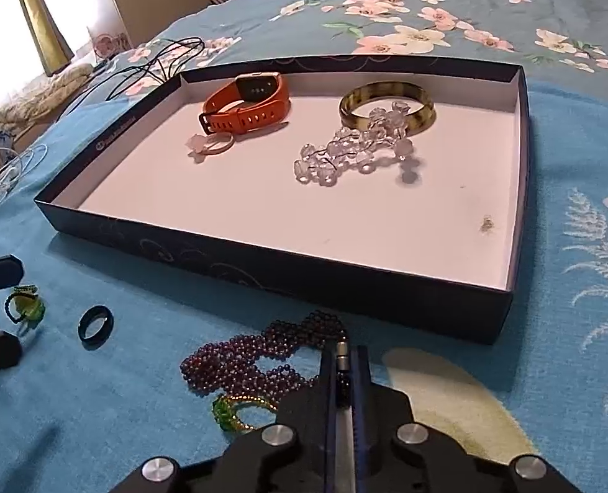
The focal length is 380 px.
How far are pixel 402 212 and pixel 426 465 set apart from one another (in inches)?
4.95

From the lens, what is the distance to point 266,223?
19.0 cm

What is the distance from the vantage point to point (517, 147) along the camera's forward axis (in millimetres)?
184

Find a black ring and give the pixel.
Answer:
[96,326]

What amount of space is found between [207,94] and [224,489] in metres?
0.335

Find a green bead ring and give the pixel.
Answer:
(230, 410)

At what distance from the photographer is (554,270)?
132mm

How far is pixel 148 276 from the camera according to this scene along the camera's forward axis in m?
0.187

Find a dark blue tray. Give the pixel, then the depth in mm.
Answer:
(276, 272), 141 mm

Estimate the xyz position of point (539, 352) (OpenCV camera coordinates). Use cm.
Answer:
(8.2, 3.7, 11.2)

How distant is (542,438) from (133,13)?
2.775 m

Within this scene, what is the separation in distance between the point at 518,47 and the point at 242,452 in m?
0.667

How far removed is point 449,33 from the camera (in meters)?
0.496

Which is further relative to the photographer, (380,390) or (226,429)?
(226,429)

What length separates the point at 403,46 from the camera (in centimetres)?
46.1

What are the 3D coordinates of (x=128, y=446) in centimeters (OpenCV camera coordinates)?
(-7.2, 7.8, 12.5)

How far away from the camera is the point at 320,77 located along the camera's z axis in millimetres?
272

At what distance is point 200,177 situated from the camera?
0.237 m

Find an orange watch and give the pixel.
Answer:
[248,102]

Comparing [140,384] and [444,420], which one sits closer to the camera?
[444,420]

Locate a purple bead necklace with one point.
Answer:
(245, 357)

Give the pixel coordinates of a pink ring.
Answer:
(211, 143)

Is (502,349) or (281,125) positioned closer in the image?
(502,349)
